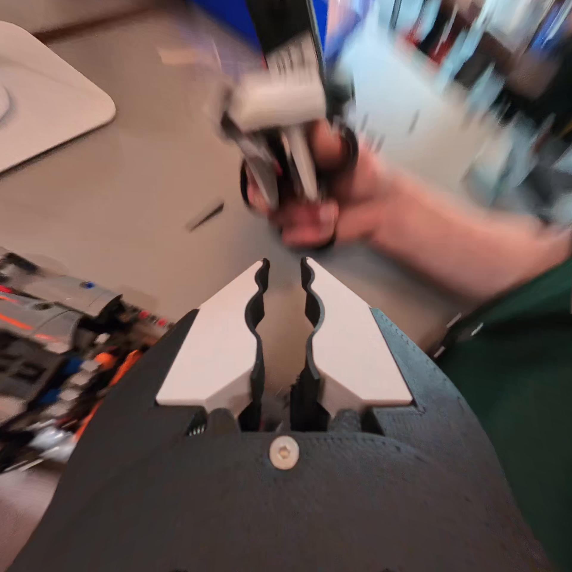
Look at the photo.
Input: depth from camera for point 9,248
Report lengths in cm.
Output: 19.7 cm from the camera.
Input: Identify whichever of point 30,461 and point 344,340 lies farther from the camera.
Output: It would be point 30,461.
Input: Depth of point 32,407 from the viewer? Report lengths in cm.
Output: Somewhere near 12.6 cm.
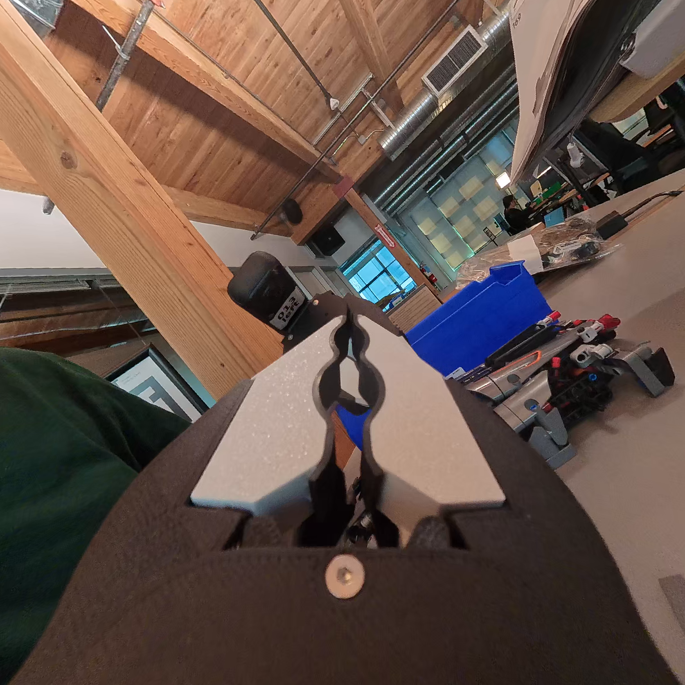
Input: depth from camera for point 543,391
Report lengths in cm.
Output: 21.7 cm from the camera.
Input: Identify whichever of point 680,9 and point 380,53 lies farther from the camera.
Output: It would be point 380,53.
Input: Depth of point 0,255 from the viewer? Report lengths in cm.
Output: Somewhere near 192.4 cm.
